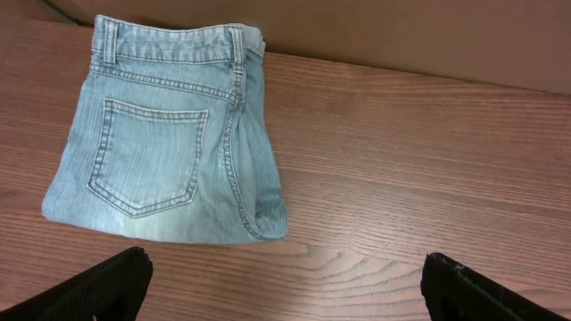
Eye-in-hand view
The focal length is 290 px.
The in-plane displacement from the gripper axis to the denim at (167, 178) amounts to 5.4 inches to the left and 3.6 inches down.
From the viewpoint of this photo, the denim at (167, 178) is 13.1 inches away.
